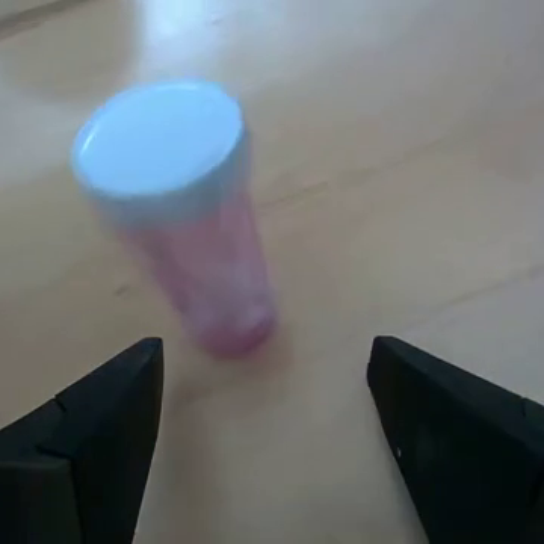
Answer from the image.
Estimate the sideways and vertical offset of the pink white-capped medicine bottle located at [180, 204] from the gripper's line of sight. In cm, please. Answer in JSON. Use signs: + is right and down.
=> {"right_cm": -1, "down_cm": -4}
